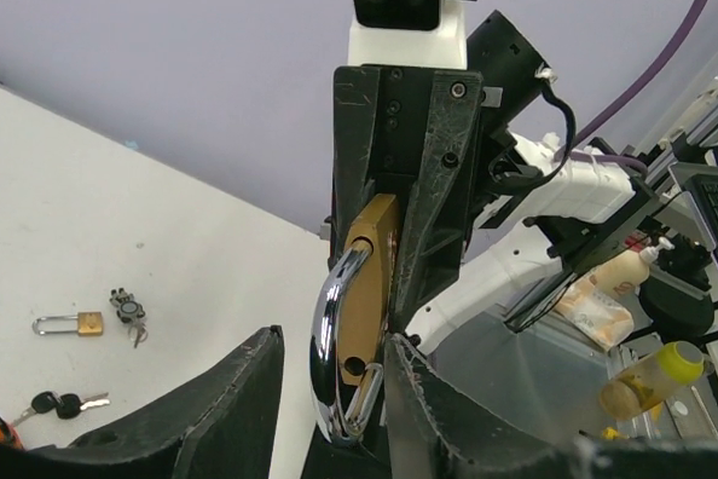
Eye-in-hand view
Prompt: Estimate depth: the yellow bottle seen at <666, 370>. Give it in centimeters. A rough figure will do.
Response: Around 82 cm.

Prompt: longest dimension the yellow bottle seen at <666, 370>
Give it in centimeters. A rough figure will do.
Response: I'd say 19 cm.

